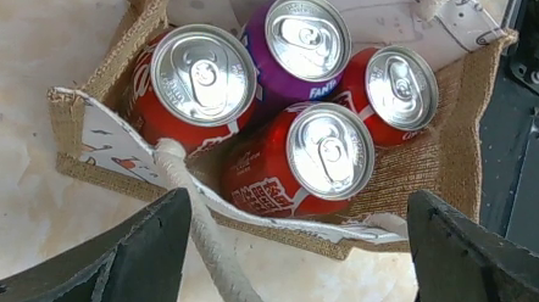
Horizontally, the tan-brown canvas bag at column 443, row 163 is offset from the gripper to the right.
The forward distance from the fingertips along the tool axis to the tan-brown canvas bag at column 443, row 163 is 8cm.
